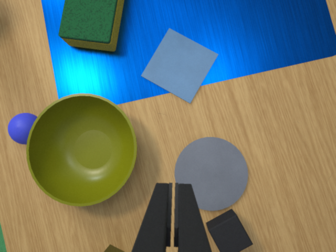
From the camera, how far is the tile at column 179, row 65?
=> 369 mm
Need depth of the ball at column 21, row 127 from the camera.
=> 336 mm
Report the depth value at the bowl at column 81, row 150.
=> 365 mm
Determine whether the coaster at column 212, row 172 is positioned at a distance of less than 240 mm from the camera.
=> No
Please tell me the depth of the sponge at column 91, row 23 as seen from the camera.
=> 349 mm
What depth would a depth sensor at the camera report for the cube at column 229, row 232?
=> 314 mm
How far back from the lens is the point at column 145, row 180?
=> 361 mm
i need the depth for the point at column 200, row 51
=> 370 mm
